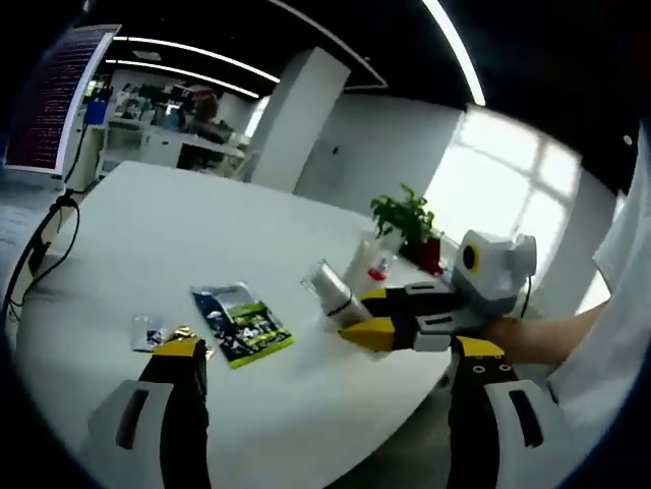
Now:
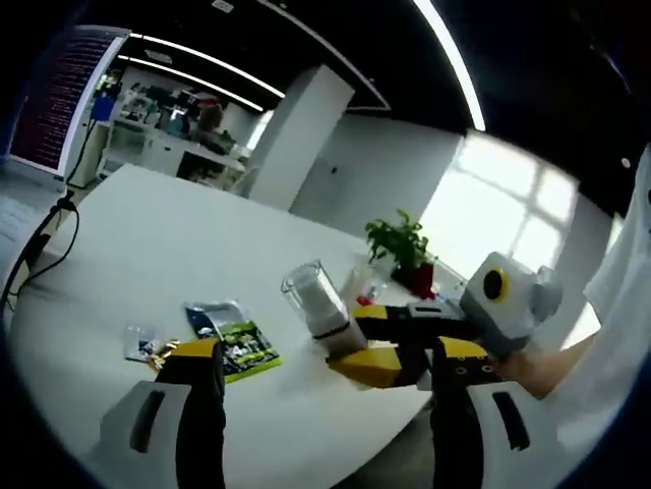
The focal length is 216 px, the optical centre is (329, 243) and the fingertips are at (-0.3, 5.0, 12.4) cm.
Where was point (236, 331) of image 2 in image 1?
[246, 313]
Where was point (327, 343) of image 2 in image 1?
[338, 319]
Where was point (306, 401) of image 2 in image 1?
[322, 379]
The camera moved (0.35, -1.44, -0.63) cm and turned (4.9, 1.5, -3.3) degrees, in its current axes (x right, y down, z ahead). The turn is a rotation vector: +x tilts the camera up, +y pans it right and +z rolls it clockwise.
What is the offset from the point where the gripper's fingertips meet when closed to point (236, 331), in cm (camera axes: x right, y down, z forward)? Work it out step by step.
Same point in image 1: (246, 313)
Lens distortion: too large to triangulate
Depth by eye ≈ 31.8 cm
Right of the camera ≈ -15.7 cm
Down from the camera ≈ 14.9 cm
Offset = (right, down, depth) − fingertips = (-15.7, 14.9, 31.8) − (-0.3, 5.0, 12.4) = (-15.4, 9.9, 19.4) cm
Between the fingers? no
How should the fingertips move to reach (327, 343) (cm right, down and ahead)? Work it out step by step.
Same point in image 1: (338, 319)
Lens distortion: too large to triangulate
Depth by eye ≈ 13.5 cm
Right of the camera ≈ -0.2 cm
Down from the camera ≈ 6.8 cm
Offset = (right, down, depth) − fingertips = (-0.2, 6.8, 13.5) − (-0.3, 5.0, 12.4) = (0.1, 1.8, 1.1) cm
Between the fingers? maybe
